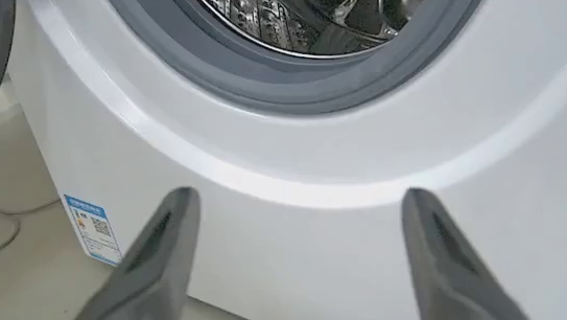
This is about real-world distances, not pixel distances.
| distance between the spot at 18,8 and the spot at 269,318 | 0.404 m |
